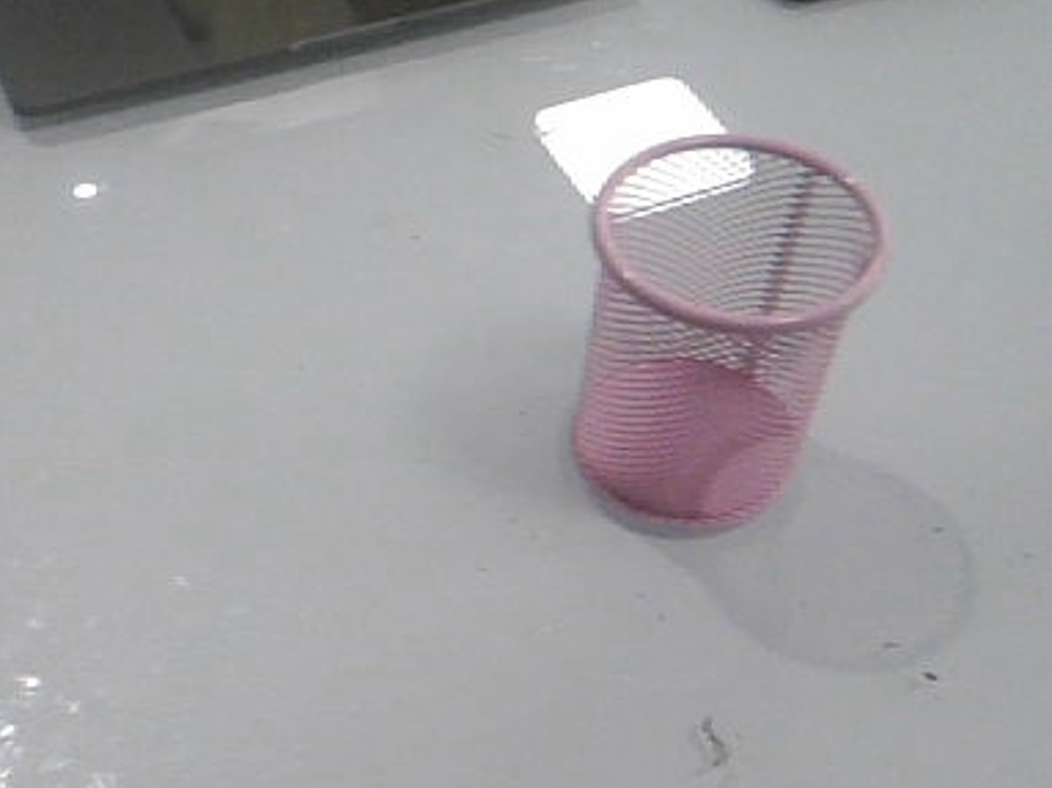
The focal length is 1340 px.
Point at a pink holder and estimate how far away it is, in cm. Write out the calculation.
Location: (740, 245)
Edge pixels: (713, 526), (746, 138)
Size in pixels = sqrt((746 - 713)^2 + (526 - 138)^2) = 389 px
Actual size ≈ 12.5 cm
Depth = focal length * actual size / size in pixels = 1340 * 12.5 / 389 = 43.1 cm
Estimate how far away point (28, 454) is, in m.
0.476
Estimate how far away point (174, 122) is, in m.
0.591
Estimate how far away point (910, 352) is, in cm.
51.6
